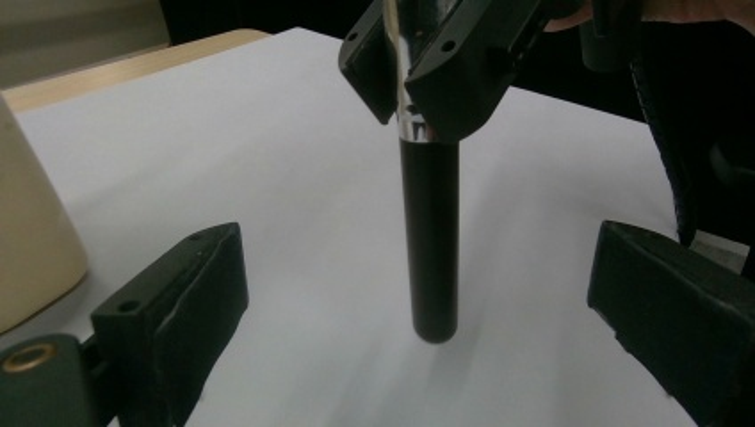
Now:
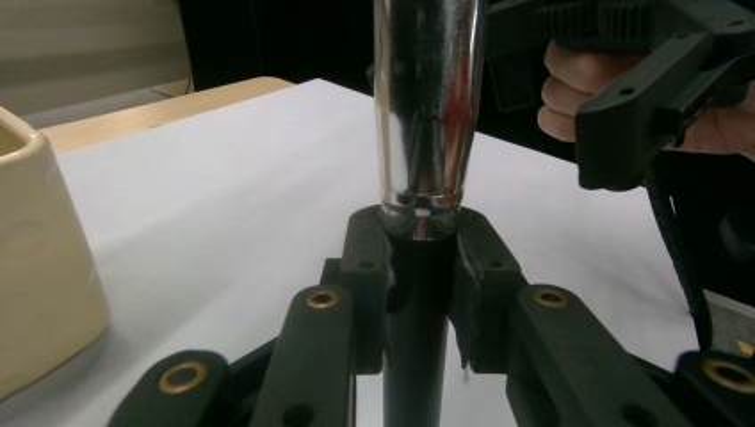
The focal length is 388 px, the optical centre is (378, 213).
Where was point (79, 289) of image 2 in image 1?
[47, 231]
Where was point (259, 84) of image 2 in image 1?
[235, 36]
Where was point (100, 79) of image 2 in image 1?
[74, 46]
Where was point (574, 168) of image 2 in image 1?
[559, 103]
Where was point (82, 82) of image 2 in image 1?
[55, 51]
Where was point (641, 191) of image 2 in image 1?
[634, 123]
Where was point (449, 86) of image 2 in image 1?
moved
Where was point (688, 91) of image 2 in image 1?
moved
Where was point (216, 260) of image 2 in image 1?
[196, 207]
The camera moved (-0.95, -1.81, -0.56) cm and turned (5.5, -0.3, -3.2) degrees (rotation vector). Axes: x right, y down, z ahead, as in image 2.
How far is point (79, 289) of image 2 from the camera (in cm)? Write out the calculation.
In image 1: (47, 231)
Lens distortion: small
Corrected for the turn = (47, 231) rotated by (-5.5, 0.3, 3.2) degrees = (47, 250)
Disparity in y = 250 - 289 = -39 px
Pixels from centre = 250 - 213 = 37 px
Depth = (focal length × move down - pixels from centre × move ahead) / disparity = (388 × (-1.81) - 37 × (-0.56)) / (-39) = (-702.28 - (-20.72)) / (-39) = -681.56 / (-39) = 17.5 cm
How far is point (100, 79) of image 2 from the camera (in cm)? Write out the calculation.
In image 1: (74, 46)
Lens distortion: small
Corrected for the turn = (74, 46) rotated by (-5.5, 0.3, 3.2) degrees = (97, 73)
Disparity in y = 73 - 79 = -6 px, too small to triangulate
Estimated depth ≈ 135.1 cm
